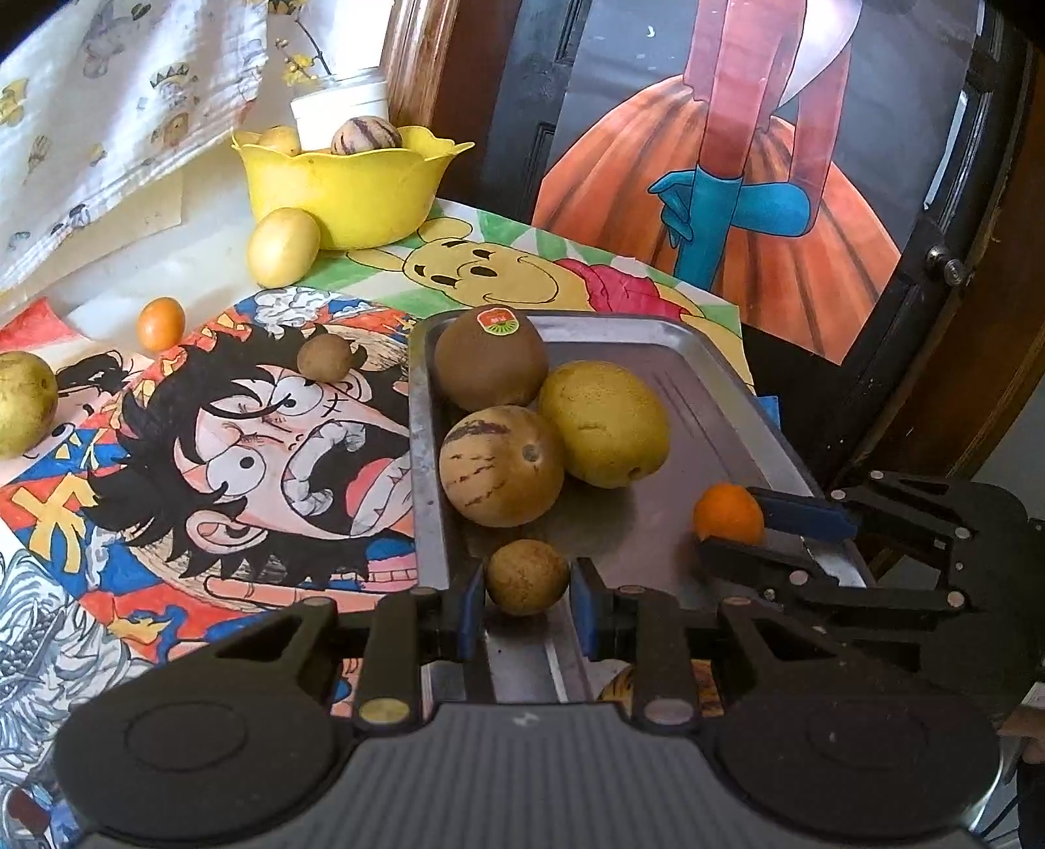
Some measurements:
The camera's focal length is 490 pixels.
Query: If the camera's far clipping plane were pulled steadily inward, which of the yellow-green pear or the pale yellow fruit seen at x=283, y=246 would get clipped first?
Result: the pale yellow fruit
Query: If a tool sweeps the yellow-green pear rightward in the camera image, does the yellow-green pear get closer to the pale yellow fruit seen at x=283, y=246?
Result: no
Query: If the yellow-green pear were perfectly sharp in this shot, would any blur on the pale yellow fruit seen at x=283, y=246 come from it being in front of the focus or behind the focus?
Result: behind the focus
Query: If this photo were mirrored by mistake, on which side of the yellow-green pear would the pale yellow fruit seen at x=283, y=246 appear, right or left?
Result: right
